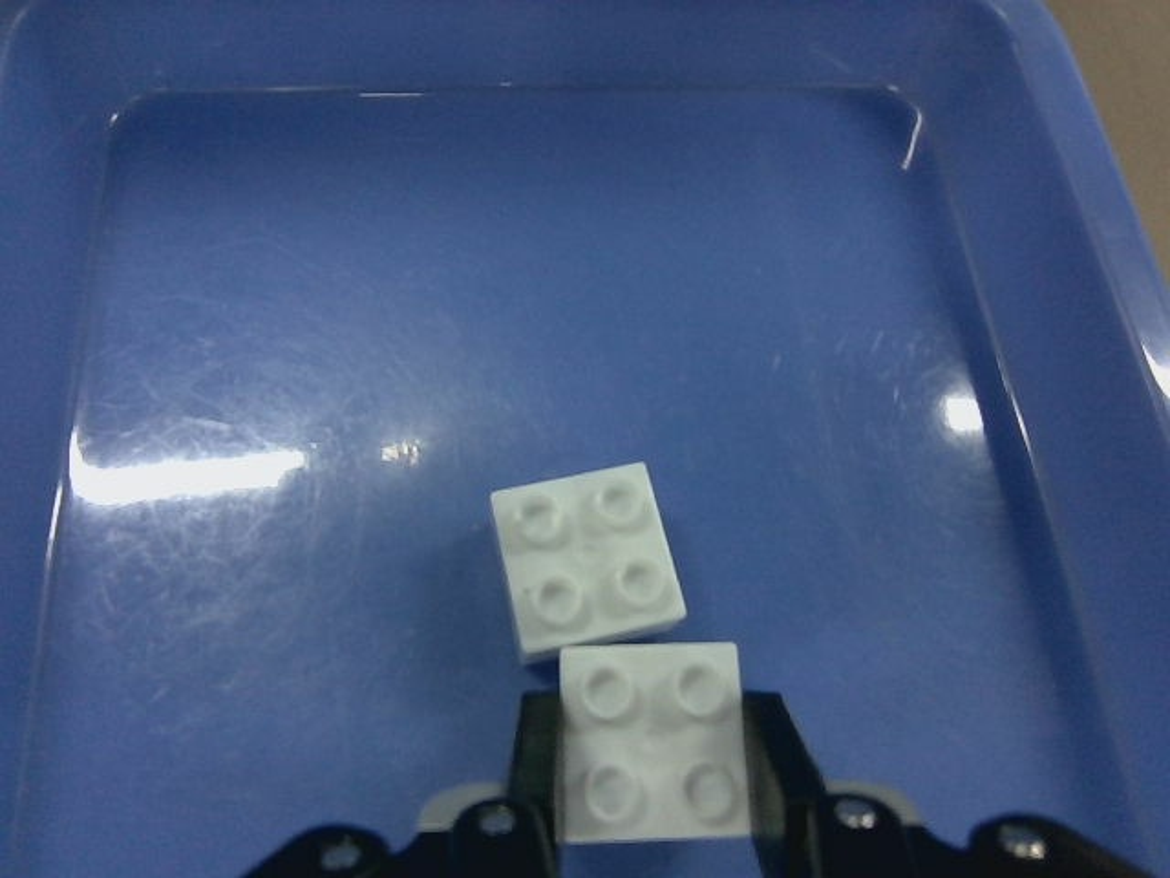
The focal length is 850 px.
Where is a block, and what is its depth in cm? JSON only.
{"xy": [591, 575], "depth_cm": 16.0}
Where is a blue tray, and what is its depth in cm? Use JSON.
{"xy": [355, 266], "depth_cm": 20.5}
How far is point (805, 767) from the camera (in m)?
0.13
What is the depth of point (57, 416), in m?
0.18
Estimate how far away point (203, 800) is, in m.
0.16
